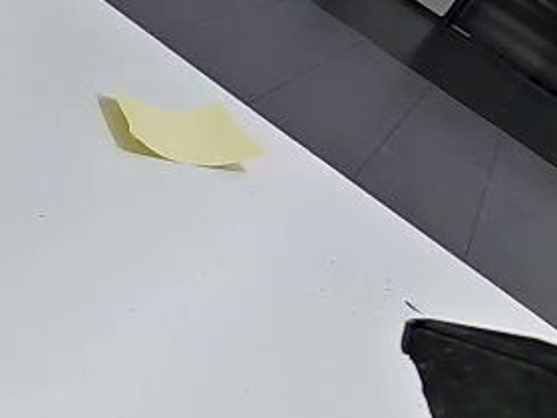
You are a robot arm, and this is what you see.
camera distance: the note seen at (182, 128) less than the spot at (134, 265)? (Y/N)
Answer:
N.
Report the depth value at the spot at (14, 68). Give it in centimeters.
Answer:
In this image, the depth of the spot at (14, 68) is roughly 31.2cm.
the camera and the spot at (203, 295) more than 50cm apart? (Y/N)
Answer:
N.
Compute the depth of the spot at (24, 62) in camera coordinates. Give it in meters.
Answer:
The spot at (24, 62) is at a depth of 0.322m.
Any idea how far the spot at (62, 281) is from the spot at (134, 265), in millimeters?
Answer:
The vector from the spot at (62, 281) to the spot at (134, 265) has a length of 37mm.
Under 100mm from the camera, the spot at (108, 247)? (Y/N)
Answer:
N.
